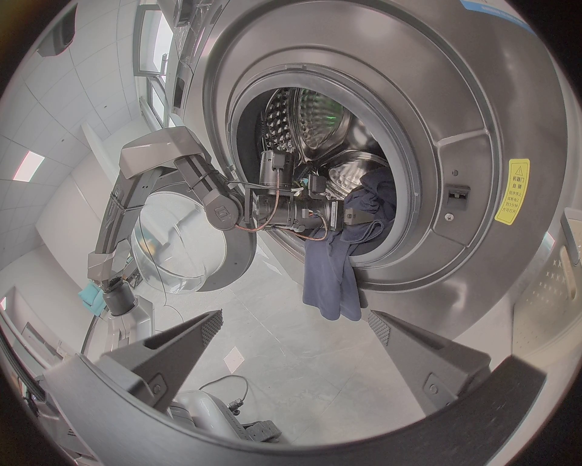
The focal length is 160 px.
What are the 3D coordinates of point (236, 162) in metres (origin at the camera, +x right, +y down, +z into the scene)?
(-0.108, -0.137, 0.285)

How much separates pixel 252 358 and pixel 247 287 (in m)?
0.391

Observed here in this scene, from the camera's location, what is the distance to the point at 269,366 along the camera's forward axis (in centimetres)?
45.2

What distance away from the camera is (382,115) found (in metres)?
0.092

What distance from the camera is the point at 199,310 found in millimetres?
848

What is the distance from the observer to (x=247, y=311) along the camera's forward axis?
0.701m

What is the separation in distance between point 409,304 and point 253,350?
58.4 cm

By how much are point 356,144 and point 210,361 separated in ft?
3.296

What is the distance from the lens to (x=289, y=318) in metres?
0.583

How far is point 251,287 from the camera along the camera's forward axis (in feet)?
2.682

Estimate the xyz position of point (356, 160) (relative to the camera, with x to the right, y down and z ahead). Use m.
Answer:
(0.189, -0.211, 0.415)

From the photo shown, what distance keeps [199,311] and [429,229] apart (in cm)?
112.8

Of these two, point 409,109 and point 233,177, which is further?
point 233,177

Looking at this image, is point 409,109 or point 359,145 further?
point 359,145

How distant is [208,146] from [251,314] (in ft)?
2.262

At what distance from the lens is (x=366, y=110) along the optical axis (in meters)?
0.097

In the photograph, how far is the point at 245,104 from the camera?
16.2 centimetres

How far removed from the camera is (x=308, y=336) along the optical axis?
494 millimetres

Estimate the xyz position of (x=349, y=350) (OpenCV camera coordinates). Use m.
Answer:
(0.179, 0.368, 0.399)

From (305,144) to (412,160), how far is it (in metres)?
0.491

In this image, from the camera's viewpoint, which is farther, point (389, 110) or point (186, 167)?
point (186, 167)

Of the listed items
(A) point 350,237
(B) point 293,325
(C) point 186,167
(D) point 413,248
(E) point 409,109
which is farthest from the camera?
(B) point 293,325

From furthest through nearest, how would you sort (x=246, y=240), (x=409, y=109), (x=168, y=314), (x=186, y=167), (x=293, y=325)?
(x=168, y=314) → (x=293, y=325) → (x=246, y=240) → (x=186, y=167) → (x=409, y=109)
